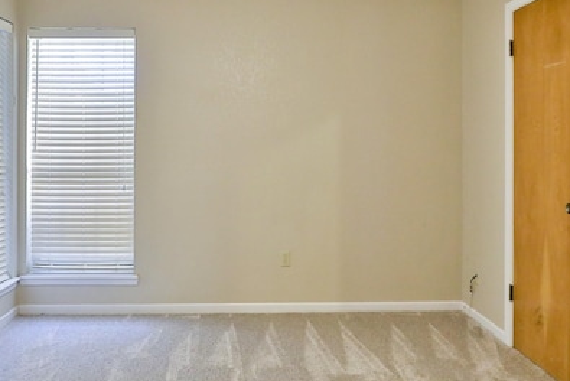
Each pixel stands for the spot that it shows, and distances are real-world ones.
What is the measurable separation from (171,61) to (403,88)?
5.96 feet

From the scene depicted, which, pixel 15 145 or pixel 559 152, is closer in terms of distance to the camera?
pixel 559 152

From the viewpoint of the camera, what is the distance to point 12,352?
2713 mm

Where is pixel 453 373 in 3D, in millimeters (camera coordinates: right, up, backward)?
(950, -1019, -2609)

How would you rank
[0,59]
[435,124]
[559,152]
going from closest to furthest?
1. [559,152]
2. [0,59]
3. [435,124]

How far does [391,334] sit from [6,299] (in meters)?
2.75

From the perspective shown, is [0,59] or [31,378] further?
[0,59]

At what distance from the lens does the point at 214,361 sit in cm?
267

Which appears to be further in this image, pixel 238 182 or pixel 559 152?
pixel 238 182

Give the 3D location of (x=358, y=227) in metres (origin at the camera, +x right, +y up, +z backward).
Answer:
(0.57, -0.27, -3.44)

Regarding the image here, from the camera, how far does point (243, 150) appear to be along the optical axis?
3292mm

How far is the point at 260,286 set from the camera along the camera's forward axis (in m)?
3.41

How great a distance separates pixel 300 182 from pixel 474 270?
57.3 inches

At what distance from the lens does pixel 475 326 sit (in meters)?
3.26

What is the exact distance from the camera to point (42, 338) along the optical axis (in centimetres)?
292

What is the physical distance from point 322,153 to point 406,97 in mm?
797

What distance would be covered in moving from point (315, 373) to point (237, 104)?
1.90 meters

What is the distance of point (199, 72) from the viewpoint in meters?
3.19

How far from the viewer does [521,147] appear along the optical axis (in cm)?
274

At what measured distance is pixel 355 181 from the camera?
3.40 m

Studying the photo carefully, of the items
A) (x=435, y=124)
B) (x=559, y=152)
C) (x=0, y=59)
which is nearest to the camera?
(x=559, y=152)

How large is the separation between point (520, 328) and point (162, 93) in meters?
2.90

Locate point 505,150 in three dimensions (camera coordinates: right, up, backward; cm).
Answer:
(145, 27, -289)
